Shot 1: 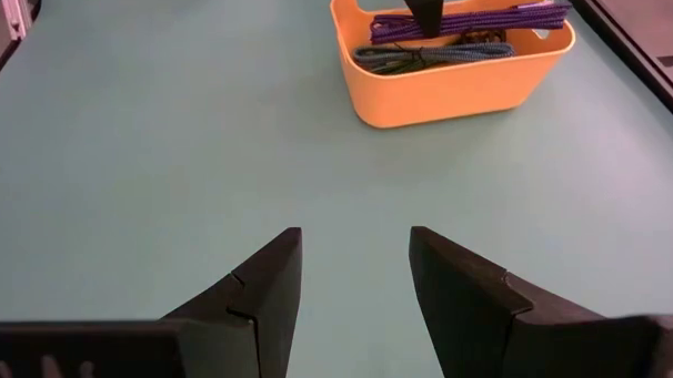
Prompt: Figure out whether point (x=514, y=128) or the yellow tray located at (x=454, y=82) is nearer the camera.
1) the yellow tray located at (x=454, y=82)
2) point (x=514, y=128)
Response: 1)

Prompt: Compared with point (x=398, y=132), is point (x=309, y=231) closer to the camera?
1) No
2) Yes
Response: 2)

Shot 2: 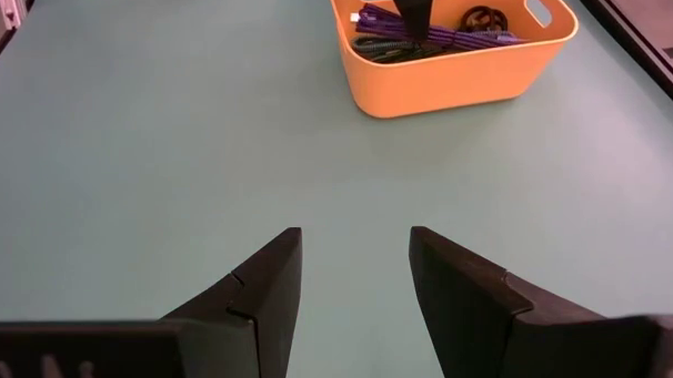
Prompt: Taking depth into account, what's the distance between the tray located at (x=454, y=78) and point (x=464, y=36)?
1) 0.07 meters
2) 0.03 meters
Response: 1)

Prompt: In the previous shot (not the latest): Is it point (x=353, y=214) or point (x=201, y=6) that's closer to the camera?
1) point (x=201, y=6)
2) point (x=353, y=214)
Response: 2)

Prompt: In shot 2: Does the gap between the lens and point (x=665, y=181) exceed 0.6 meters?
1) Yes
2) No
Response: 2)

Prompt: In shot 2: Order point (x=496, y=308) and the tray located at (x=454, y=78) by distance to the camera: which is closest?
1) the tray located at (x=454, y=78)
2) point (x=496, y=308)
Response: 2)

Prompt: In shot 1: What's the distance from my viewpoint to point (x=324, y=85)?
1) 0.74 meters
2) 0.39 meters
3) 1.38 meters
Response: 2)

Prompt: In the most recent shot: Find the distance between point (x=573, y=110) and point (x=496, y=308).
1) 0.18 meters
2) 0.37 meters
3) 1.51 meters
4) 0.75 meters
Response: 2)

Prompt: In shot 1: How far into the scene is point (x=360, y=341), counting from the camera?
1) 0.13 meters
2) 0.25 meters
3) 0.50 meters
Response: 2)

